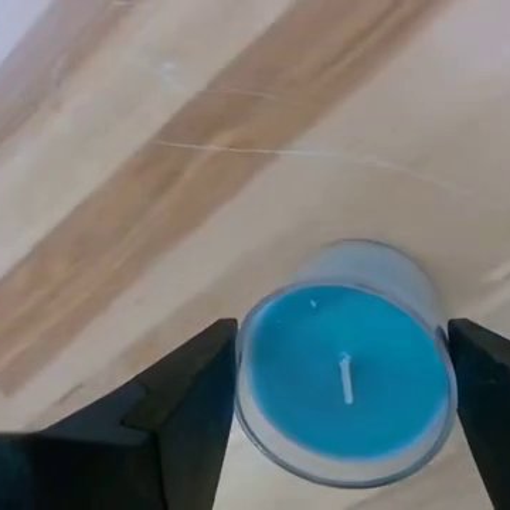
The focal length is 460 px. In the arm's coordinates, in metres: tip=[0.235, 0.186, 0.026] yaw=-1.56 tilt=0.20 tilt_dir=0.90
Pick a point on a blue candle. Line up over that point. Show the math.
Blue candle: pixel (349, 373)
Spot straight below the gripper: (343, 339)
Gap right in the picture ≈ 0.002 m
Gap up in the picture ≈ -0.004 m
Picture right, in the arm's axes = (cos(yaw), sin(yaw)) = (cos(-1.56), sin(-1.56)) = (0.011, -1.000)
Picture up, in the arm's axes = (-sin(yaw), cos(yaw)) = (1.000, 0.011)
Move = gap right × picture right + gap up × picture up = 0.002 × (0.011, -1.000) + (-0.004) × (1.000, 0.011) = (-0.004, -0.002) m
New position = tip + move = (0.235, 0.186) + (-0.004, -0.002) = (0.231, 0.184) m
Length of the move = √((-0.004)² + (-0.002)²) = 0.004 m
Already lined up (within 0.02 m)? 0.004 < 0.02, so yes
